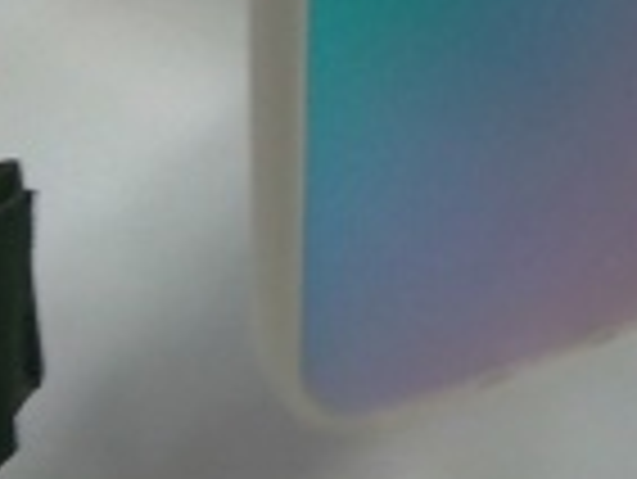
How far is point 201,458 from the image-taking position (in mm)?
247

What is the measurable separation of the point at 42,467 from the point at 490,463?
110mm

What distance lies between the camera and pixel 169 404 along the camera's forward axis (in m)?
0.257

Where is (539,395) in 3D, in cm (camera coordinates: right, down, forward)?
(6.0, 4.2, 26.3)

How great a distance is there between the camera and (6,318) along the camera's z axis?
85mm

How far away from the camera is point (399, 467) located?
0.248m

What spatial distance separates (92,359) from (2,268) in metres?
0.185

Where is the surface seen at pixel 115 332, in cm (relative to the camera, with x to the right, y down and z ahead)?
(-5.4, 2.4, 27.0)

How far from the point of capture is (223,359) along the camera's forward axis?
0.266 m

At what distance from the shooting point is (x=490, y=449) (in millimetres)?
253

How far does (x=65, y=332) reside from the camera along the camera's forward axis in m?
0.269

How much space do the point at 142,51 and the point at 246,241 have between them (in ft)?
0.307

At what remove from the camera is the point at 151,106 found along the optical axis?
12.87 inches

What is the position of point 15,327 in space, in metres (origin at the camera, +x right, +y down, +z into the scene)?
(-0.026, 0.007, 0.087)

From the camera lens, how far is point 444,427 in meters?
0.256
